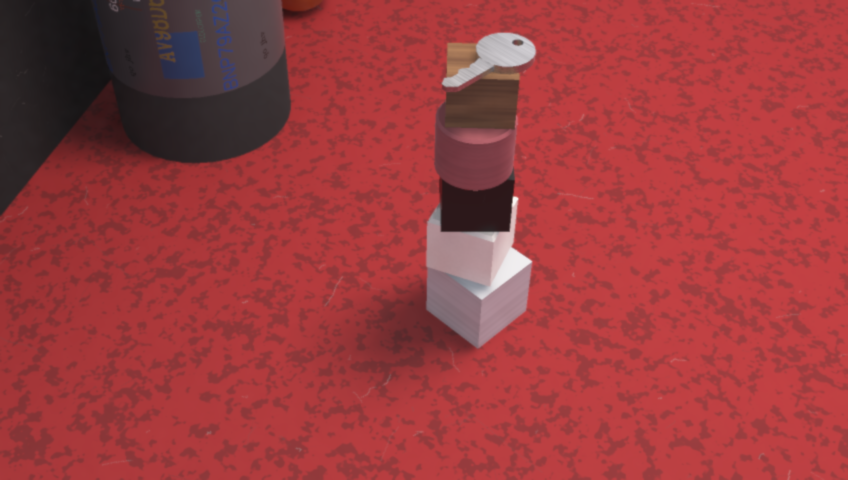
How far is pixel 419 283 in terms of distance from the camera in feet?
1.463

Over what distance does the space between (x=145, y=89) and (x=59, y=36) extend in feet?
0.192

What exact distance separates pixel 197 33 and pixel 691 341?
25.4 cm

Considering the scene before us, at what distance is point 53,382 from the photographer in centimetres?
40.5

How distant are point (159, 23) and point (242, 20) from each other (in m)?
0.037

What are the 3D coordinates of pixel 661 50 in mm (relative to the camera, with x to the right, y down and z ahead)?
(136, -108, 578)

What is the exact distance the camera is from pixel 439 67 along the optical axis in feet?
1.848

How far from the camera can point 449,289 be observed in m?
0.413

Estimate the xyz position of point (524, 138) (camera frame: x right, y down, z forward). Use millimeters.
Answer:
(52, -52, 519)

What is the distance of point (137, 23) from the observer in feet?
1.470

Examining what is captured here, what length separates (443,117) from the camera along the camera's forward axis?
35.6 centimetres

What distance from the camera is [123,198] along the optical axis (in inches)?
19.02

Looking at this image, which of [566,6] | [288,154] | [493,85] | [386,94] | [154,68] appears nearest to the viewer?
[493,85]

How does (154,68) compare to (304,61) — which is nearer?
(154,68)

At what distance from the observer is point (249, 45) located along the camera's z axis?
0.470m

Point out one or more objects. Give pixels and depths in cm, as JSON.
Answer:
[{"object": "cylinder", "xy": [473, 154], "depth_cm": 35.1}, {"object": "key", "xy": [494, 60], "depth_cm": 33.9}]

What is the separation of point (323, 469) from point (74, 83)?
257 mm

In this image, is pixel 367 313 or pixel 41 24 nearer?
pixel 367 313
